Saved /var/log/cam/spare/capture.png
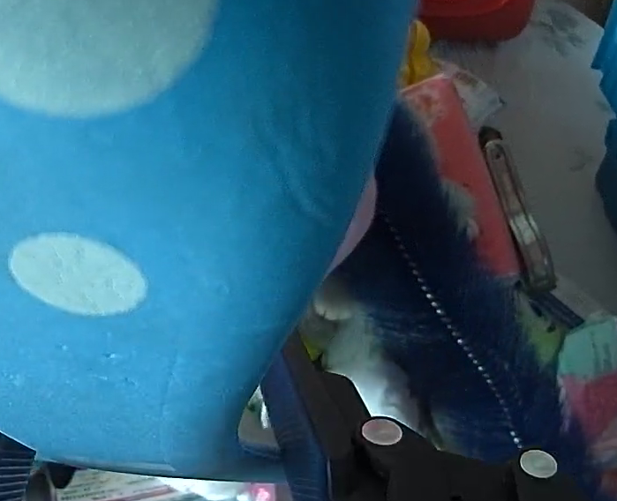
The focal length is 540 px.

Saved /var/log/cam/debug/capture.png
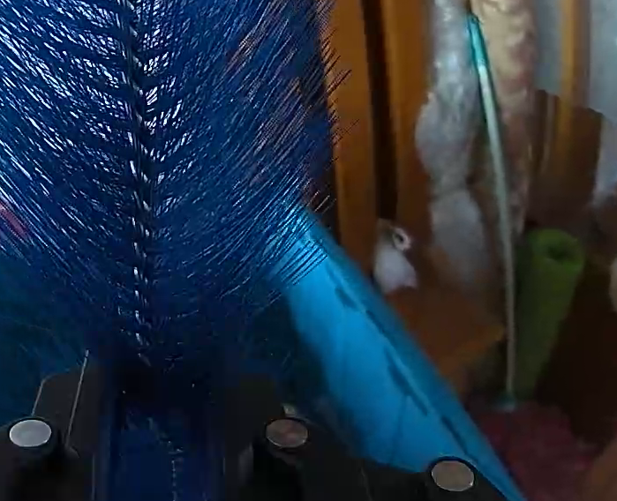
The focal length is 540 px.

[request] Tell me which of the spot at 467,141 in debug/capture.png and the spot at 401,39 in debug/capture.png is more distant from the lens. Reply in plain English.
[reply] The spot at 467,141 in debug/capture.png, I'd say.
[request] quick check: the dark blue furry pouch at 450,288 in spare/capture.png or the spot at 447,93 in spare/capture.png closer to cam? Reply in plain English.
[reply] the dark blue furry pouch at 450,288 in spare/capture.png
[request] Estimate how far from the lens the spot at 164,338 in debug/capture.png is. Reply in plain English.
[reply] 9.7 centimeters from the camera.
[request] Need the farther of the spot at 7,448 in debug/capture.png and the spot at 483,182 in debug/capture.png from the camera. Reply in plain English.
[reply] That would be the spot at 483,182 in debug/capture.png.
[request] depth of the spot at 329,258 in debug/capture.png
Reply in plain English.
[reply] I'd say 49.1 centimeters.
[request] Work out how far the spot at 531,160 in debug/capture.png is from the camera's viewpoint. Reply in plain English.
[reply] The depth is 125.5 centimeters.
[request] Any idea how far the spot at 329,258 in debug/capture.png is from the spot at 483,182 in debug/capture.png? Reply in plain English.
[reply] Roughly 85.6 centimeters in a straight line.
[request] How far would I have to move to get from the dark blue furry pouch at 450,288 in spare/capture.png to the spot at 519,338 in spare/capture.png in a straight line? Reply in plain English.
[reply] I'd say 4.6 centimeters.
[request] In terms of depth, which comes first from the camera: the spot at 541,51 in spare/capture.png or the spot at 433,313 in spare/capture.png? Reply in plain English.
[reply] The spot at 433,313 in spare/capture.png.
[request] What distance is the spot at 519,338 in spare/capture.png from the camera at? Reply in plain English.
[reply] About 25.1 centimeters.
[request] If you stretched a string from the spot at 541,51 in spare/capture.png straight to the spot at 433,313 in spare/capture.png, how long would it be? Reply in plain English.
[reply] Approximately 52.5 centimeters.
